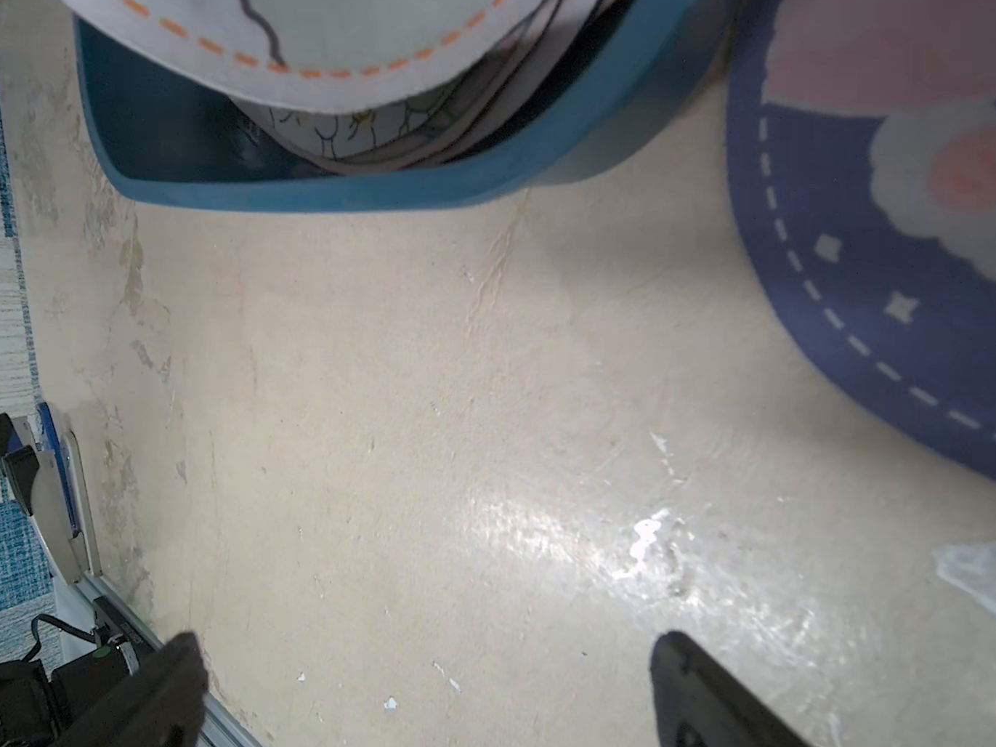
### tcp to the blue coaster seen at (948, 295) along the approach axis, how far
Roughly 4.4 cm.

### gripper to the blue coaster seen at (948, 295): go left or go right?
Right.

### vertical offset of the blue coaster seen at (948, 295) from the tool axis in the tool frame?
5.7 cm up.

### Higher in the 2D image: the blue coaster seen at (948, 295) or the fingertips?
The blue coaster seen at (948, 295).

